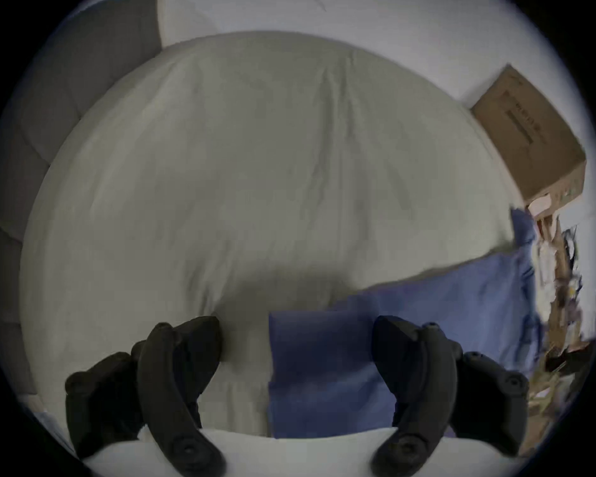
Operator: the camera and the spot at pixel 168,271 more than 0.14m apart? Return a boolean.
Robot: false
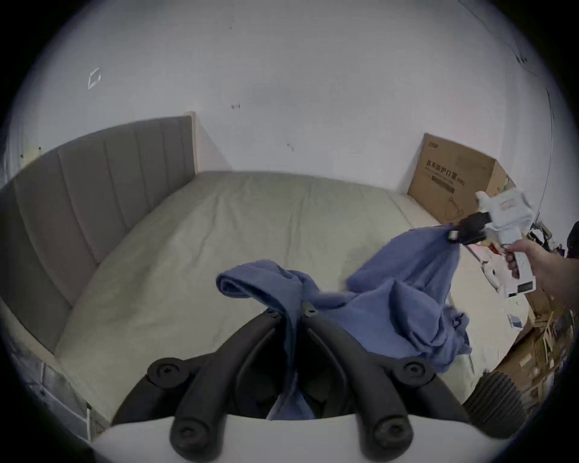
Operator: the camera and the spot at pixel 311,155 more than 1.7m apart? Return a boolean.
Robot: false
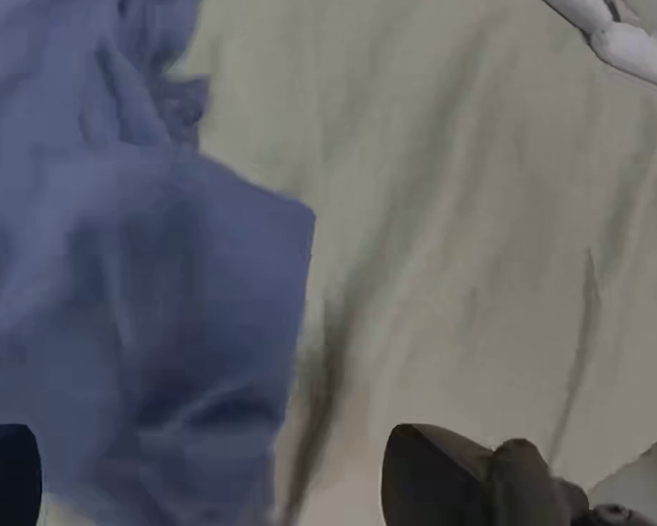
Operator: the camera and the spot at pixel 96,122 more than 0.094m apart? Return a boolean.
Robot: true
